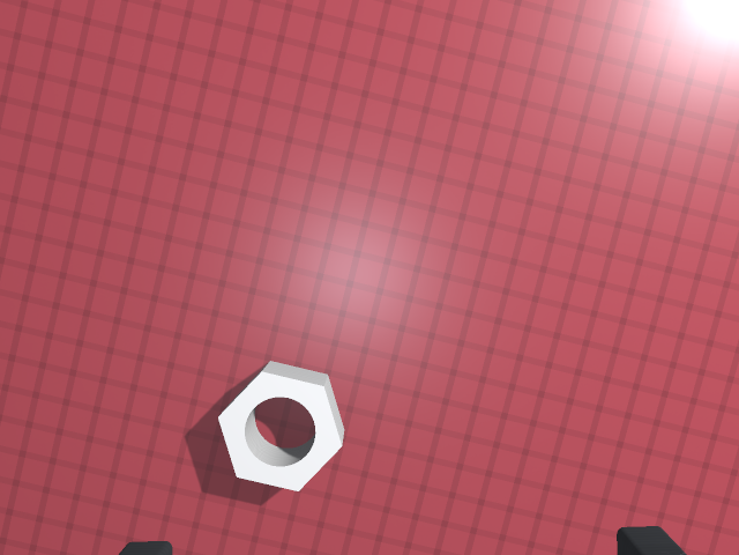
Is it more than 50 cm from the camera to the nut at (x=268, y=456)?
no
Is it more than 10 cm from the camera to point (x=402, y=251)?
yes
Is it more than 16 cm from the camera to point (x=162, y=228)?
yes
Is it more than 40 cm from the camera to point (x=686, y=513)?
no
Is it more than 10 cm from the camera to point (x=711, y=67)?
yes
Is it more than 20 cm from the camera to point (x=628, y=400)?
yes
